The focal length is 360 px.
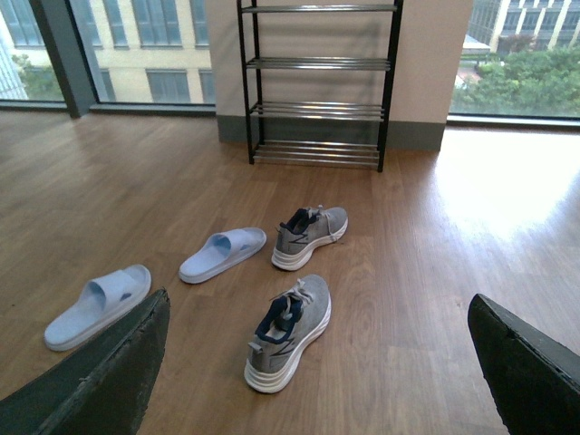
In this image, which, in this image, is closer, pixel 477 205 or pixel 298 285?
pixel 298 285

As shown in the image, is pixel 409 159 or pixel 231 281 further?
pixel 409 159

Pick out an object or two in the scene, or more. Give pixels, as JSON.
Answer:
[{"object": "shoe rack", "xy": [316, 86]}]

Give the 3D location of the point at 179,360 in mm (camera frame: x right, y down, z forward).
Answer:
(-206, 259, 671)

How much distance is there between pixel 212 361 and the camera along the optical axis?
67.0cm

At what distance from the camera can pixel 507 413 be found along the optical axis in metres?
0.082

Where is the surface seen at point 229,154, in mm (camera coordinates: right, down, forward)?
(-255, -284, 1521)

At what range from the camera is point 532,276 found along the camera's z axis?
83.7cm

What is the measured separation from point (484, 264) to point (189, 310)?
2.319ft

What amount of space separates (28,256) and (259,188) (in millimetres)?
688

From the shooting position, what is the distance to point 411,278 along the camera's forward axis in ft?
2.765

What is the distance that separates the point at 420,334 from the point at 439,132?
102.6cm

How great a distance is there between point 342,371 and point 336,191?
2.251ft

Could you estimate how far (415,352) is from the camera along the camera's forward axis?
0.675 m

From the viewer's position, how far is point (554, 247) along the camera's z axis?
935 millimetres

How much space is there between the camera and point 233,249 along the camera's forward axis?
88.5cm

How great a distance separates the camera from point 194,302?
79.2 centimetres

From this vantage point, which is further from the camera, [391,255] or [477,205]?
[477,205]
